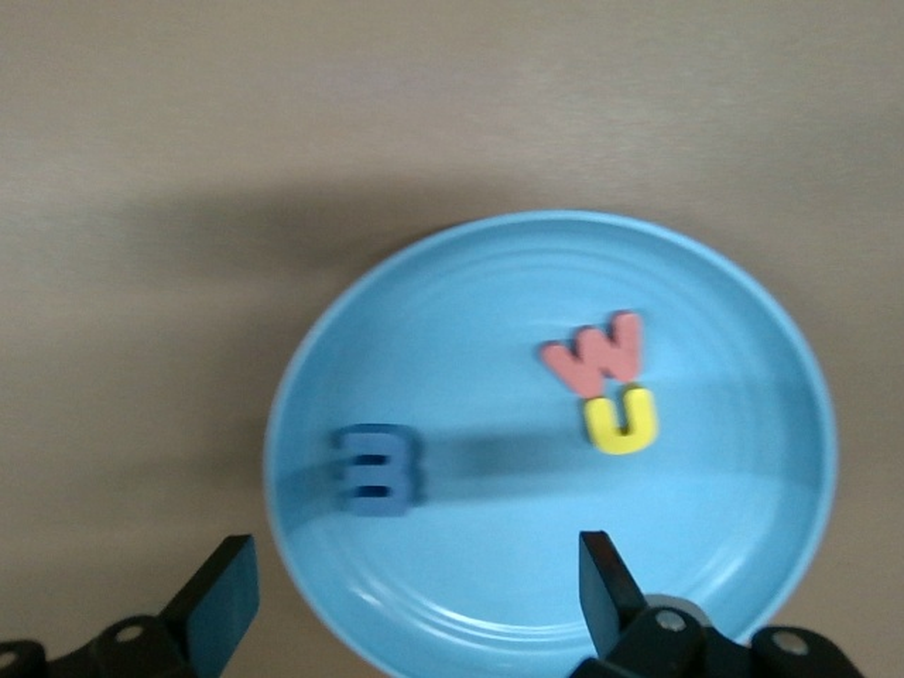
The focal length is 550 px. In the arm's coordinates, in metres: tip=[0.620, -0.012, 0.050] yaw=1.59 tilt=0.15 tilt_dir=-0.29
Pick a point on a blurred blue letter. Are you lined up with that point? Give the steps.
Blurred blue letter: at (377, 471)
Spot straight below the gripper: (431, 462)
Error right in the image ~ -0.020 m
Error up in the image ~ -0.001 m
Image right, in the arm's axes = (cos(yaw), sin(yaw)) = (cos(1.59), sin(1.59)) = (-0.019, 1.000)
Image up, in the arm's axes = (-sin(yaw), cos(yaw)) = (-1.000, -0.019)
Move = error right * image right + error up * image up = -0.020 * (-0.019, 1.000) + (-0.001) * (-1.000, -0.019) = (0.001, -0.020) m
Goal = tip + move = (0.620, -0.012) + (0.001, -0.020) = (0.621, -0.032) m
Distance to move = sqrt(0.001**2 + (-0.020)**2) = 0.02002 m
Lined up (within 0.02 m)? 0.02002 >= 0.02, so no
